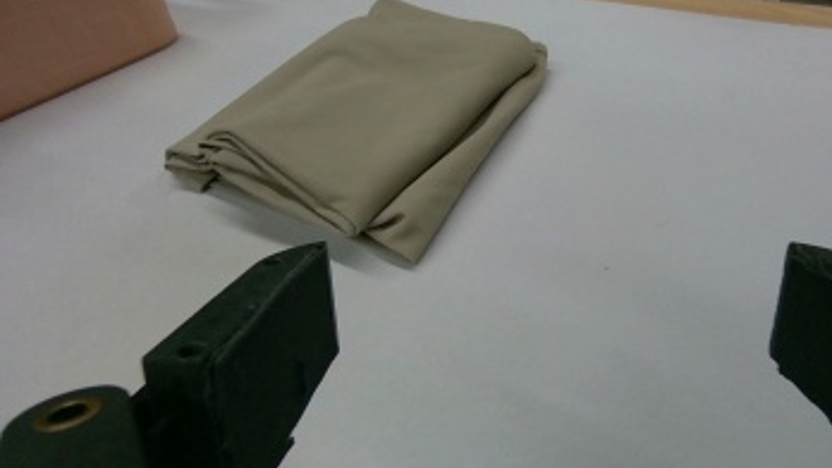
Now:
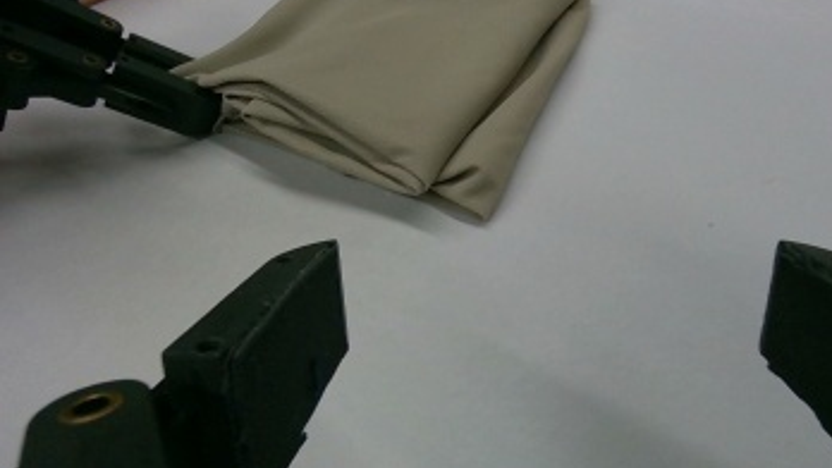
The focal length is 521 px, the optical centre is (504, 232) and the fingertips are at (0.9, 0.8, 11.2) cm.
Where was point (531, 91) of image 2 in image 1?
[471, 149]
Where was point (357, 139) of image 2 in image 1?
[302, 186]
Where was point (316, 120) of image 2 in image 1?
[271, 168]
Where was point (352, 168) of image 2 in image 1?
[299, 212]
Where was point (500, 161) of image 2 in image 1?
[429, 209]
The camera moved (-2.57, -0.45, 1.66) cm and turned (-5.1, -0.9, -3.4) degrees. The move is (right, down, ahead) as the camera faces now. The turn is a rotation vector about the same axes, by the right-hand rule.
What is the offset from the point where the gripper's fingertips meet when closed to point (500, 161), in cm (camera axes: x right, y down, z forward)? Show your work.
Same point in image 1: (429, 209)
Lens distortion: small
Without the rotation = (429, 209) rotated by (5.1, 0.9, 3.4) degrees = (440, 158)
Shift in x = 440 − 500 = -60 px
Pixels from centre = 440 − 504 = -64 px
Depth = (focal length × move right − pixels from centre × move ahead) ÷ shift = (521 × (-2.57) − (-64) × 1.66) ÷ (-60) = (-1338.97 − (-106.24)) ÷ (-60) = -1232.73 ÷ (-60) = 20.5 cm
Right of the camera = (x − centre x) × depth ÷ focal length = (500 − 504) × 20.5 ÷ 521 = -0.2 cm
Down from the camera = (y − centre y) × depth ÷ focal length = (161 − 232) × 20.5 ÷ 521 = -2.8 cm
Offset = (right, down, depth) − fingertips = (-0.2, -2.8, 20.5) − (0.9, 0.8, 11.2) = (-1.1, -3.6, 9.3) cm
Between the fingers? no
